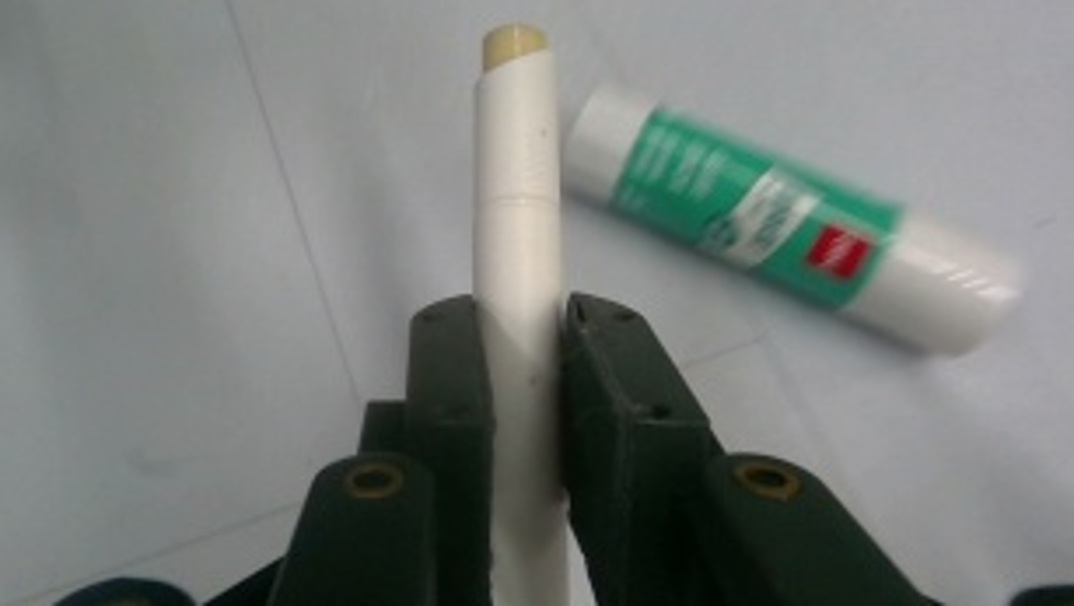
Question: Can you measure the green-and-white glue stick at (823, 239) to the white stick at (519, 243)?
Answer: approx 3.4 inches

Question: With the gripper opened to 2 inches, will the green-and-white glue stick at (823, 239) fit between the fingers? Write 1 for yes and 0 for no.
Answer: 1

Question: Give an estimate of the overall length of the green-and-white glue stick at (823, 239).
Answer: 3.8 inches, roughly.

